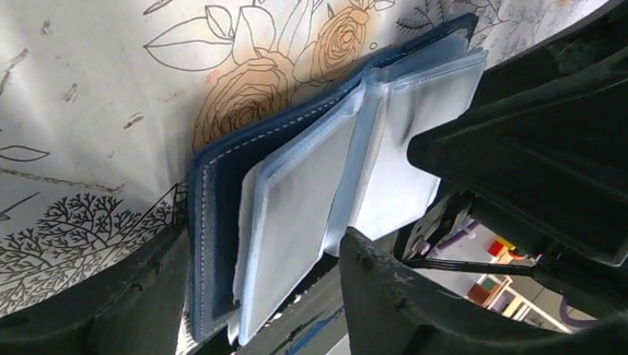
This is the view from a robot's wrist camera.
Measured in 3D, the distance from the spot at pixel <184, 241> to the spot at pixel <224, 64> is 0.052 m.
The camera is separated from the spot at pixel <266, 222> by 0.146 m.
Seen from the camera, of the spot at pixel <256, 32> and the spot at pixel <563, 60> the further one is the spot at pixel <563, 60>.
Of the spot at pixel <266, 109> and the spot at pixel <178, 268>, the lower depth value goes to the spot at pixel <178, 268>.
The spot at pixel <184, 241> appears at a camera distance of 0.133 m.
